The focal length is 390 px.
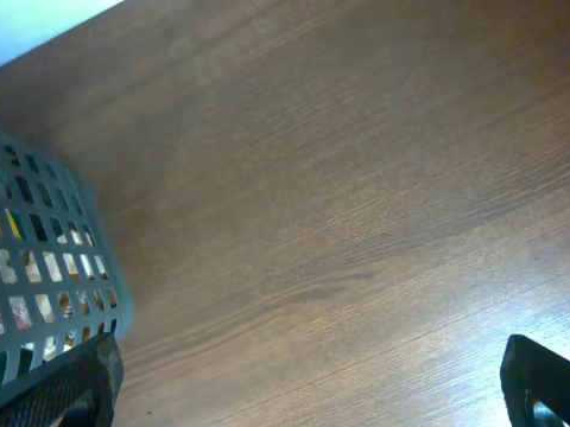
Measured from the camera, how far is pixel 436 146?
394 mm

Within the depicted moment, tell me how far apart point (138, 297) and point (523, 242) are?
0.409 metres

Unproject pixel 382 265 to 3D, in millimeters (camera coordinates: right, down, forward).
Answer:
(101, 53, 391)

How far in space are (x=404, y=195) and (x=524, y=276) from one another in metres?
0.142

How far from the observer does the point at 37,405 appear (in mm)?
70

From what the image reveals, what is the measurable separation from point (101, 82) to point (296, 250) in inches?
12.28

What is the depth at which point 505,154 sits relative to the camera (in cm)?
38.0

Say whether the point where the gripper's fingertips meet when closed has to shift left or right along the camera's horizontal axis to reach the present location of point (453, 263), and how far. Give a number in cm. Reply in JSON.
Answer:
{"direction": "right", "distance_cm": 16.3}

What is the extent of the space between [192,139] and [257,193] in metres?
0.099

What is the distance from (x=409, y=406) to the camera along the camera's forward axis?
0.371m

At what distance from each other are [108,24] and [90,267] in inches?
11.95

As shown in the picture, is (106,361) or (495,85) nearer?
(106,361)

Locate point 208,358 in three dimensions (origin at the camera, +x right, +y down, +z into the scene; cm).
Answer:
(-8.0, 15.4, 41.4)

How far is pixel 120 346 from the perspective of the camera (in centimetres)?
43.3

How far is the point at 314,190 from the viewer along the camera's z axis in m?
0.413

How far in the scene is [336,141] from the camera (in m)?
0.414

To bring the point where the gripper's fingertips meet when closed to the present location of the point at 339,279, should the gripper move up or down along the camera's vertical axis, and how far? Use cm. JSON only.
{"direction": "down", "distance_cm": 3.4}

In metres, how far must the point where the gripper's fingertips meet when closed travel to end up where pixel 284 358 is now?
0.326

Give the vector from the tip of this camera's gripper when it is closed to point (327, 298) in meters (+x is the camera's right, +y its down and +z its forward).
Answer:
(0.038, 0.053, 0.303)

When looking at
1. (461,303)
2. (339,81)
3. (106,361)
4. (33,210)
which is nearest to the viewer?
(106,361)

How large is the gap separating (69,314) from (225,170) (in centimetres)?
20.3

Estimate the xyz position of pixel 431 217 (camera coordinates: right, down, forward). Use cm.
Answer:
(15.1, 0.4, 38.7)

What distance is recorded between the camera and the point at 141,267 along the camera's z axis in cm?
43.9

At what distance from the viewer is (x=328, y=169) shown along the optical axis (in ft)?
1.354

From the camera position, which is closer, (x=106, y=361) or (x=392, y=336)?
(x=106, y=361)

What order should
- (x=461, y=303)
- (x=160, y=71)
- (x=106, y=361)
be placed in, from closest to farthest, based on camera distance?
(x=106, y=361) → (x=461, y=303) → (x=160, y=71)

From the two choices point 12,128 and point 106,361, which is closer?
point 106,361
